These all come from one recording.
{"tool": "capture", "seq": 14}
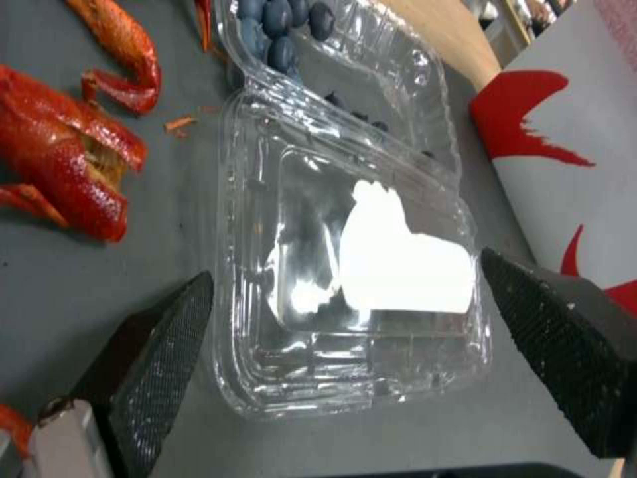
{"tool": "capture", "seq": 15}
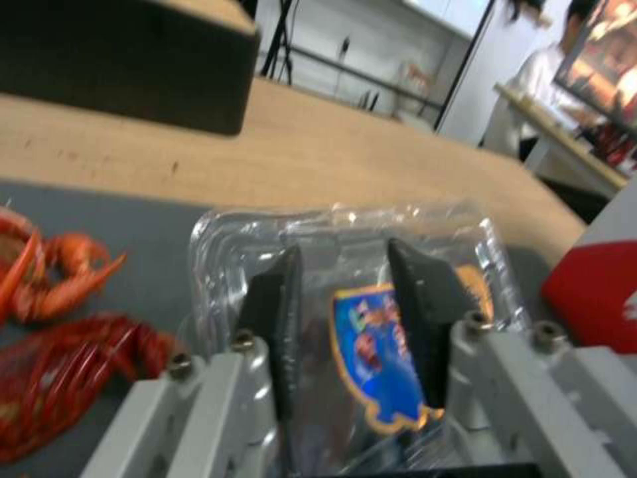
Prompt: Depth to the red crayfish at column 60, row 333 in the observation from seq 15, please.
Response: Approximately 12.6 cm.

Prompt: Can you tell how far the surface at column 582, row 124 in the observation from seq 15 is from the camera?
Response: 141.9 cm from the camera.

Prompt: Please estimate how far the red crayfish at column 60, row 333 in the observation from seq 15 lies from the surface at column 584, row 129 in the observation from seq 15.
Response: approx 182.1 cm

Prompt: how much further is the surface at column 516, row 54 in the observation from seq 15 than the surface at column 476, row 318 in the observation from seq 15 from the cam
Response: Around 267.0 cm, I think.

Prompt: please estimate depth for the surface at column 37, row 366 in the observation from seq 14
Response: It's about 9.3 cm away.

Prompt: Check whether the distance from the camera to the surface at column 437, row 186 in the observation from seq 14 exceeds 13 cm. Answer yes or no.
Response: yes

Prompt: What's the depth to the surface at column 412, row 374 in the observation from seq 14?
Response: 18.0 cm.

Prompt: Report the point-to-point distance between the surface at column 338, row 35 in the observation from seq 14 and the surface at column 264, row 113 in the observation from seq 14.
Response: Straight line: 12.4 cm.

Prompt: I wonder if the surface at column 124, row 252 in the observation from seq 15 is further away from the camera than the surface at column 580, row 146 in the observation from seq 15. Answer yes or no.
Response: no

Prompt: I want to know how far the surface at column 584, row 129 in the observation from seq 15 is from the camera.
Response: Roughly 138.1 cm.

